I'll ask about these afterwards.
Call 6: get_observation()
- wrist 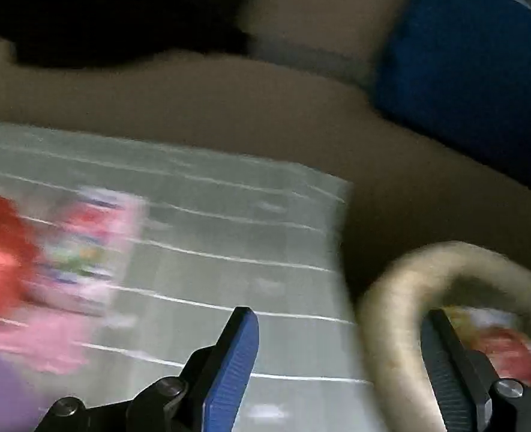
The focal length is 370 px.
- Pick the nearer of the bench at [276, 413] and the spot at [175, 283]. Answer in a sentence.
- That's the bench at [276, 413].
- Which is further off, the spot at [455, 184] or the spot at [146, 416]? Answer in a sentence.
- My answer is the spot at [455, 184].
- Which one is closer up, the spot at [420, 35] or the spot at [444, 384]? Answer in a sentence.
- That's the spot at [444, 384].
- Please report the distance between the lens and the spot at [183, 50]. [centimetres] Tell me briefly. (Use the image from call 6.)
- About 35.0 centimeters.
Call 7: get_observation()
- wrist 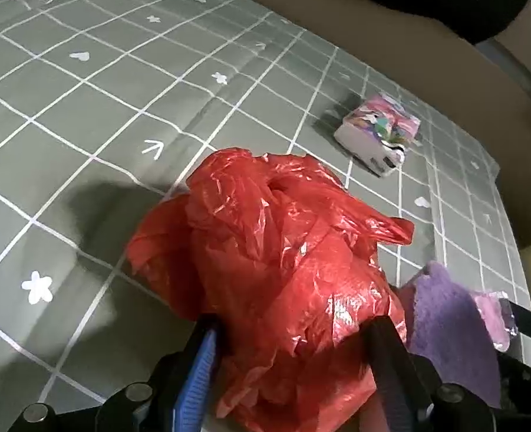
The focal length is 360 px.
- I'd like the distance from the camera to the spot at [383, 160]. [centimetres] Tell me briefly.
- About 25.9 centimeters from the camera.
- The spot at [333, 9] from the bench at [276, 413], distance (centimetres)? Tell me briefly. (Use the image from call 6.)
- About 34.2 centimeters.
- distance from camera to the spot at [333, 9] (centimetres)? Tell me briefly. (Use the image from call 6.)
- Looks like 31.6 centimeters.
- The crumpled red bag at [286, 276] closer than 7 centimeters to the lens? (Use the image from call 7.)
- Nope
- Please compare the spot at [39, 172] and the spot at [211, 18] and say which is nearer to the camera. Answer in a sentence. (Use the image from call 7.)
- It looks like the spot at [39, 172] is nearer.
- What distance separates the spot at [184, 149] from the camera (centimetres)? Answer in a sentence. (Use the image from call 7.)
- It's about 19.9 centimeters away.
